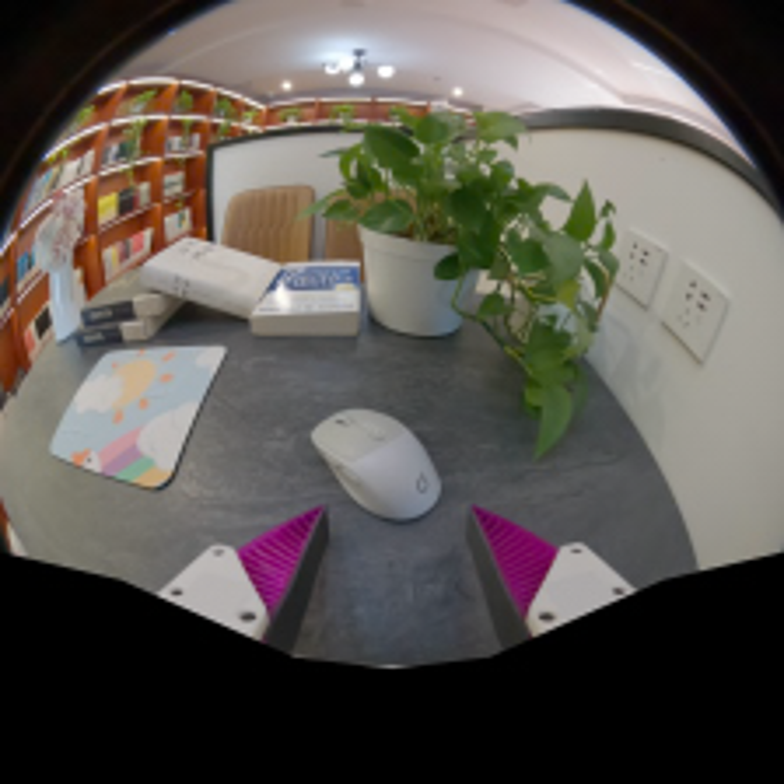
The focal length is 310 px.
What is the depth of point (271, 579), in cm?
8.5
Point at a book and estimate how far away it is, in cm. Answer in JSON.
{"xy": [309, 299], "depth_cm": 38.0}
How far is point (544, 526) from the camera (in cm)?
20.2
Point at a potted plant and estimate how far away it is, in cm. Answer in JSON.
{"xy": [435, 201], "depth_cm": 24.1}
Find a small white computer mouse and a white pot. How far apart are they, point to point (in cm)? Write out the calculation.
Small white computer mouse: pixel (376, 460), depth ≈ 19.7 cm
White pot: pixel (404, 292), depth ≈ 34.2 cm
Gap in the image plane ≈ 16.1 cm
Depth gap = 34.2 - 19.7 = 14.5 cm
Distance = √(gap in the image plane² + depth gap²) = √(16.1² + 14.5²) = 21.7 cm
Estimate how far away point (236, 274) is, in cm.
38.4
